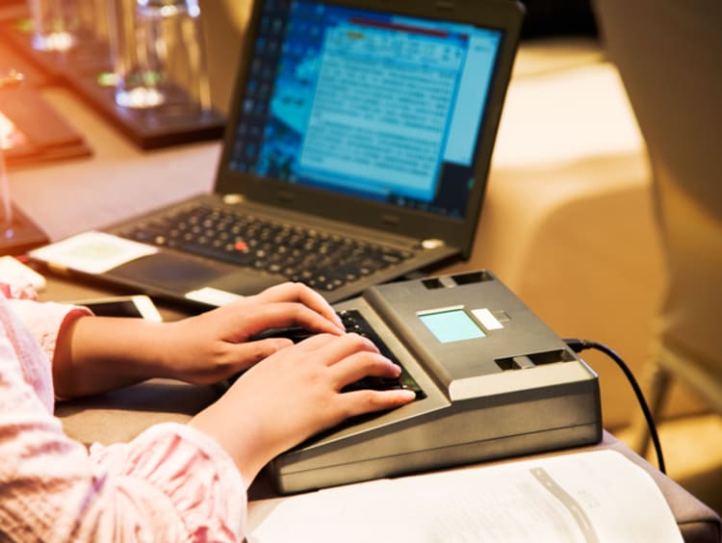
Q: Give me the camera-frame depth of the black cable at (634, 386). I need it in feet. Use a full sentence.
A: Along the camera's viewing axis, the black cable at (634, 386) is 4.5 feet out.
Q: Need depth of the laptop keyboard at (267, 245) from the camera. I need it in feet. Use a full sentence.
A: The distance between the lens and the laptop keyboard at (267, 245) is 5.4 feet.
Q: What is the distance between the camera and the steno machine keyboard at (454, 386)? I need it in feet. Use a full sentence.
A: The steno machine keyboard at (454, 386) lies at roughly 4.1 feet from the camera.
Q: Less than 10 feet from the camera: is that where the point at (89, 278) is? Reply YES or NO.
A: YES
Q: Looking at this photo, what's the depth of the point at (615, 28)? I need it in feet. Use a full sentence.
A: The range from the camera to the point at (615, 28) is 6.3 feet.
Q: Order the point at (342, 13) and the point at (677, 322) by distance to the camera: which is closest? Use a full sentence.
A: Out of the point at (342, 13) and the point at (677, 322), closest to the camera is the point at (342, 13).
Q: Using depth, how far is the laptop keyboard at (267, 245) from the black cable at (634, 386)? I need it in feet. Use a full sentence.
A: Going straight from the laptop keyboard at (267, 245) to the black cable at (634, 386) covers 1.5 feet.
